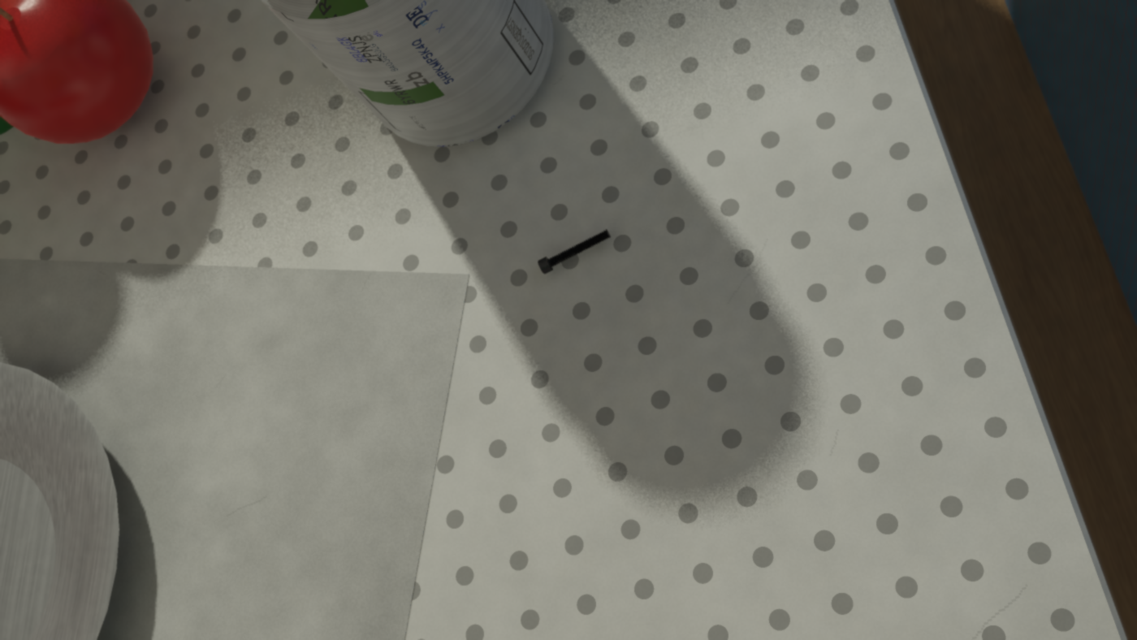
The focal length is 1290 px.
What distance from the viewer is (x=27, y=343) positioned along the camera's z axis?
59.0cm

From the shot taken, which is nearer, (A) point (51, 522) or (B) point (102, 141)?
(A) point (51, 522)

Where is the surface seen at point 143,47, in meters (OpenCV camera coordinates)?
(-0.192, -0.123, 0.583)

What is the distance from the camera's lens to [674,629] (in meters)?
0.456

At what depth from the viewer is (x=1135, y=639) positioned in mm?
1110

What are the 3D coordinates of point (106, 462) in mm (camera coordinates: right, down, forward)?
(-191, 59, 536)

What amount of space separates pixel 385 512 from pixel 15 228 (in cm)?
24.9

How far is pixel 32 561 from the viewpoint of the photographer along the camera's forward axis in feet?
1.792

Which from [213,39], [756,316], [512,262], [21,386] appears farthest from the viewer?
[213,39]

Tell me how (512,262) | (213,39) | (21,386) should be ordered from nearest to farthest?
1. (512,262)
2. (21,386)
3. (213,39)

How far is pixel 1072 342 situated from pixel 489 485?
2.847ft

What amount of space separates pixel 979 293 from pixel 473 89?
0.207 meters

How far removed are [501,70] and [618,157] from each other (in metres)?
0.058

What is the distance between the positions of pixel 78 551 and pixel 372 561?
0.426 ft

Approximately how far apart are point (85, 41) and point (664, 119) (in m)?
0.253

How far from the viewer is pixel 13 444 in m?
0.565

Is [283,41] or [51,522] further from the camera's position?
[283,41]

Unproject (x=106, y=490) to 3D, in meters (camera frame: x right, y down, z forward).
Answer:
(-0.190, 0.070, 0.532)

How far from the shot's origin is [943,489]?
1.450 ft

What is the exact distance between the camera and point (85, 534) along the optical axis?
53.3 cm

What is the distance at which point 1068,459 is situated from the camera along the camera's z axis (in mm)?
1173

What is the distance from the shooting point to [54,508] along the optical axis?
55.0cm
